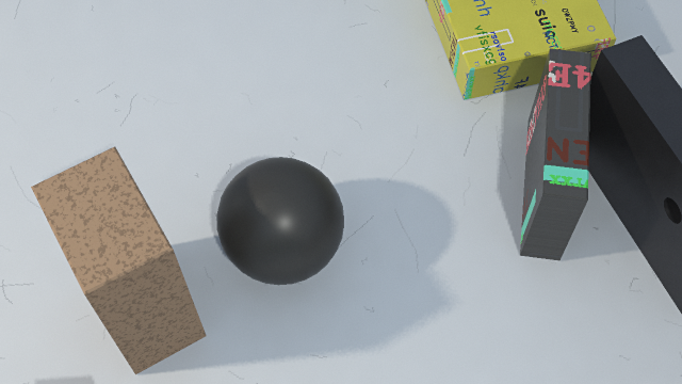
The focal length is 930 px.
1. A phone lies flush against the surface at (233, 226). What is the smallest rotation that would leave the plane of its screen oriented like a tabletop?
roughly 51°
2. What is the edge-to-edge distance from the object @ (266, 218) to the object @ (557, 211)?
roughly 8.2 cm
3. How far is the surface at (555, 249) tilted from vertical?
roughly 0°
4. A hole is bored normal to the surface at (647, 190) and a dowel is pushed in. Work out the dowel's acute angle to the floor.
roughly 0°
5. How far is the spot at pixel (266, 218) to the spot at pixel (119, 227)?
roughly 6.7 cm
